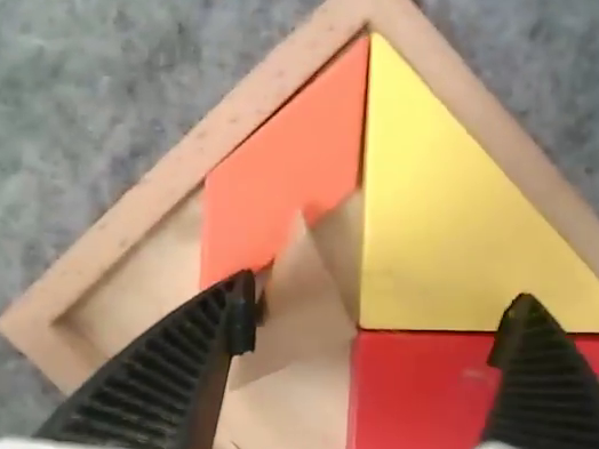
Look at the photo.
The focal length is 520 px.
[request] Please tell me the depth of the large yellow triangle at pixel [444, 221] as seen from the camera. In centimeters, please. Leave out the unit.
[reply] 12.4
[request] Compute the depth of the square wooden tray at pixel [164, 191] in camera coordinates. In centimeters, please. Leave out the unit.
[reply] 12.3
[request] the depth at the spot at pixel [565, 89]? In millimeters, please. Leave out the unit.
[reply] 130
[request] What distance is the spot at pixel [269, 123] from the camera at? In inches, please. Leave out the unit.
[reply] 4.7
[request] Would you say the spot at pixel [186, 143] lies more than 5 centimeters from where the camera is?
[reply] yes
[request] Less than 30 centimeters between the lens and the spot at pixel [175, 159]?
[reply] yes
